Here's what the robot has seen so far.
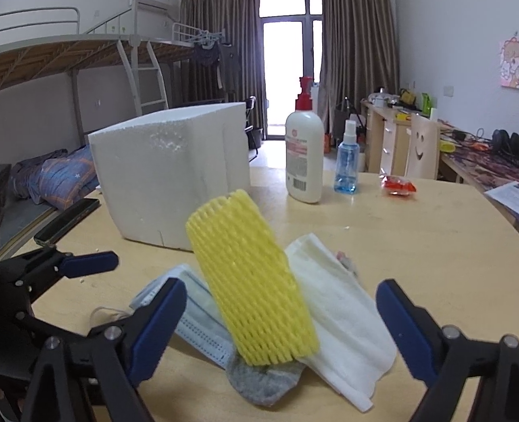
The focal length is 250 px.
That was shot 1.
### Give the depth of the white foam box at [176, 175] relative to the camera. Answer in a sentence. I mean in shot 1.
The depth is 247mm.

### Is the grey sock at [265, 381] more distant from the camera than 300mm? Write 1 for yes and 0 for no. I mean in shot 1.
0

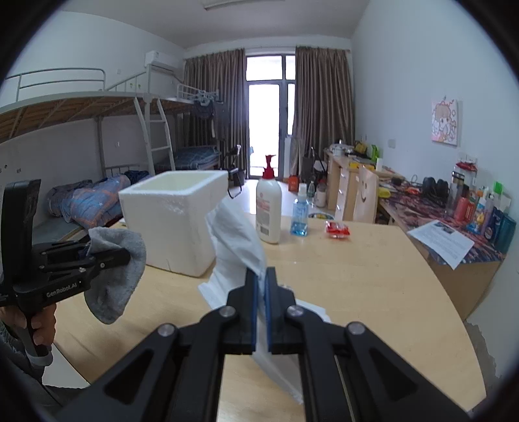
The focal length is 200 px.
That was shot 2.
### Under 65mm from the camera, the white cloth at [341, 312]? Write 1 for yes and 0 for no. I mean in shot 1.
0

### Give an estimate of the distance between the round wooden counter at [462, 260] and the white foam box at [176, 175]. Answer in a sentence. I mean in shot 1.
It's about 361mm.

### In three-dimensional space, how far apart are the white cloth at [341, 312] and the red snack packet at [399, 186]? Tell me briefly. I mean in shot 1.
Around 316mm.

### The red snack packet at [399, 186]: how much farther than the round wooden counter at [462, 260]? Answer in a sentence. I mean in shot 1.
My estimate is 148mm.

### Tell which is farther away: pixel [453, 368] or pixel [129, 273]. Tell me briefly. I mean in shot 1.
Pixel [129, 273], I'd say.

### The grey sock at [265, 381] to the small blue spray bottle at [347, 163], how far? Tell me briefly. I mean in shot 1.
Straight line: 352mm.

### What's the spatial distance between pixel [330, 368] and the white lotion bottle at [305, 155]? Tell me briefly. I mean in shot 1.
Looks like 286mm.

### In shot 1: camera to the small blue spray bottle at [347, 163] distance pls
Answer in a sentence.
It's 392mm away.

